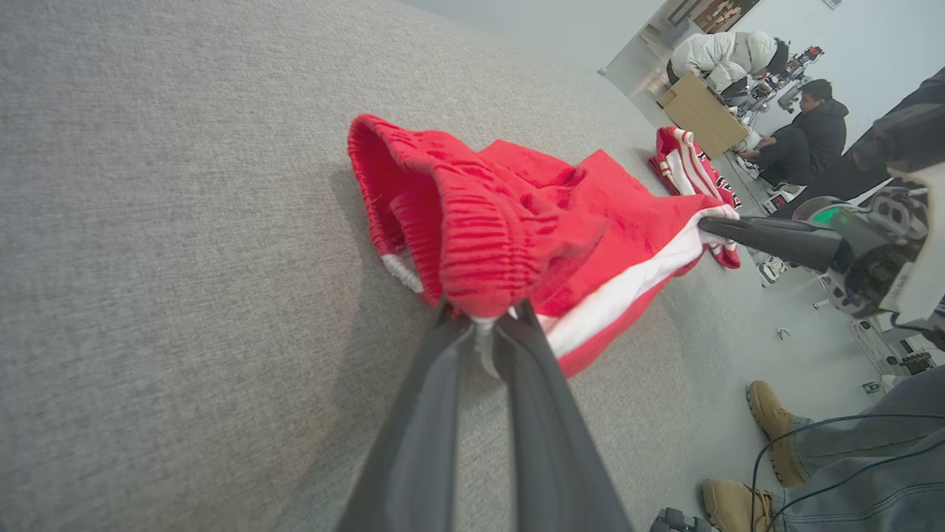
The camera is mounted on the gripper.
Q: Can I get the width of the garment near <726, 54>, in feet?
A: 1.3ft
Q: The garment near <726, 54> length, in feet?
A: 2.2ft
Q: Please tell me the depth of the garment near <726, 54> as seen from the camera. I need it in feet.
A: 8.4ft
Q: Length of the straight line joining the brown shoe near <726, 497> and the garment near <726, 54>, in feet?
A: 9.9ft
